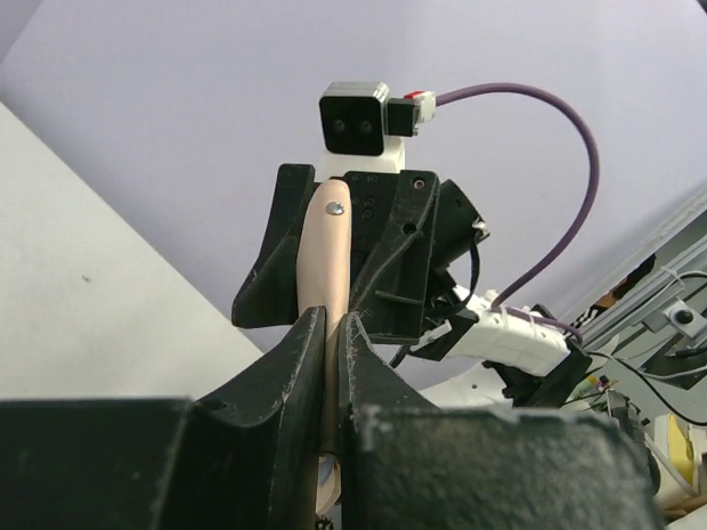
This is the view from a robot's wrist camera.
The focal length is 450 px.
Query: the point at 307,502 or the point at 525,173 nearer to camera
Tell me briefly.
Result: the point at 307,502
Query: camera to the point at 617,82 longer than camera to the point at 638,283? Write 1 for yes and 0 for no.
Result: 0
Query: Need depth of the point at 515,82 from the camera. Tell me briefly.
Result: Its depth is about 72.2cm.
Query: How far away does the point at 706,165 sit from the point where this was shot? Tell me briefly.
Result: 75.1cm or so.
